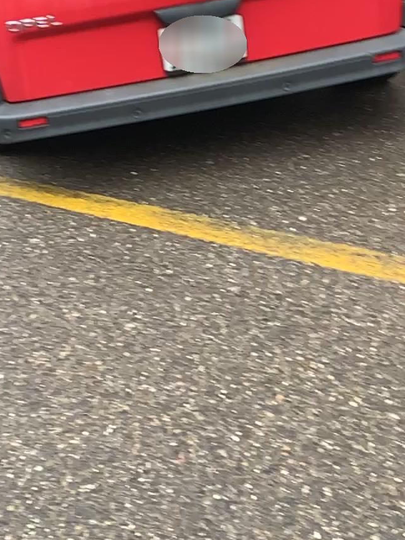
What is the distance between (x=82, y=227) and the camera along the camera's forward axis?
11.4 feet

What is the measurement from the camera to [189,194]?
3608 millimetres

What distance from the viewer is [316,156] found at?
3.77m

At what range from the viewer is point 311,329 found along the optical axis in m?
2.74

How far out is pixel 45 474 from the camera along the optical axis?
2356 mm

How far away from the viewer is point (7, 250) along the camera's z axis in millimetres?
3376

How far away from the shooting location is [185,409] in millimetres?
2499

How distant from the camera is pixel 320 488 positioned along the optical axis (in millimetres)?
2201

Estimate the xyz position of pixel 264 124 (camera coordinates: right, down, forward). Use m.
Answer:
(0.26, -0.61, 4.11)

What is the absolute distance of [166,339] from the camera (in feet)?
9.14

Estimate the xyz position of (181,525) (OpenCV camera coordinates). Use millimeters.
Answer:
(-47, 548, 2155)

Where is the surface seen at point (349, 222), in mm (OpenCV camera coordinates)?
(479, -157, 3263)
